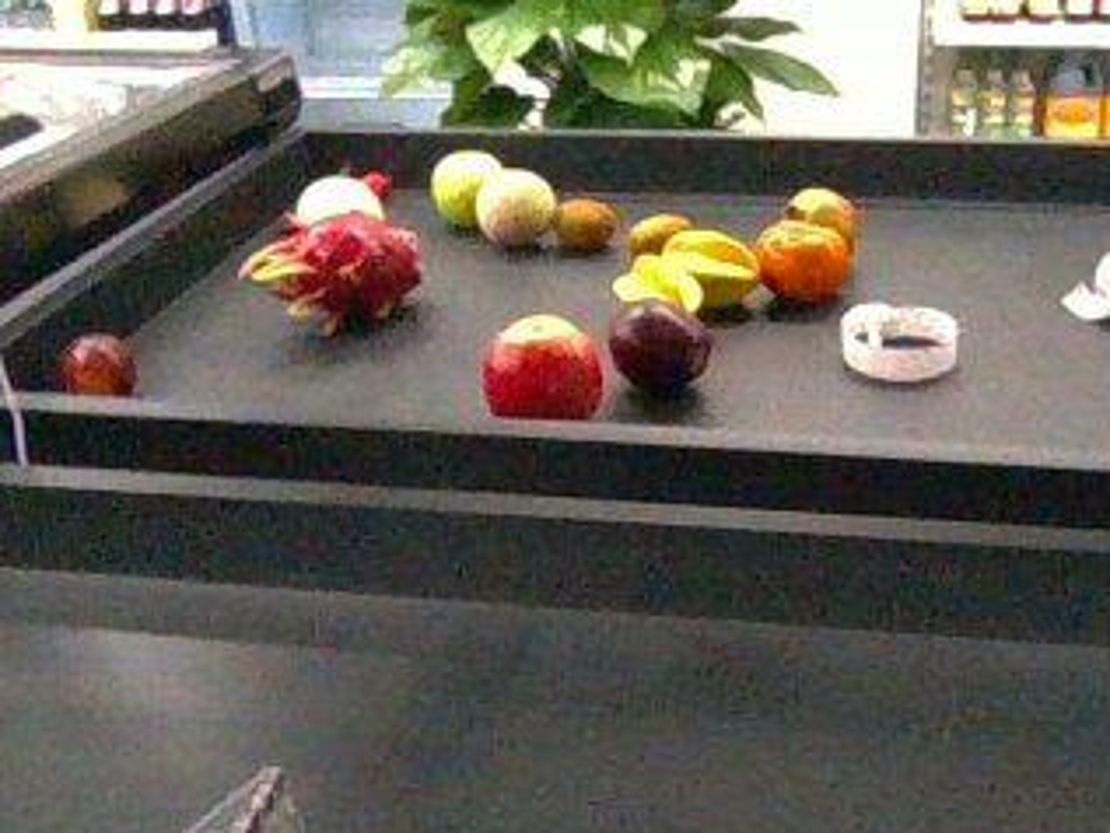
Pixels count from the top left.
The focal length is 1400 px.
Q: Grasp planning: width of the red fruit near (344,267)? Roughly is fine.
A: About 9 centimetres across.
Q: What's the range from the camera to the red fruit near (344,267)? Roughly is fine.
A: It's about 125 centimetres away.
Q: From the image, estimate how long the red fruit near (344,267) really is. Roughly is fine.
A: Roughly 14 centimetres at its longest.
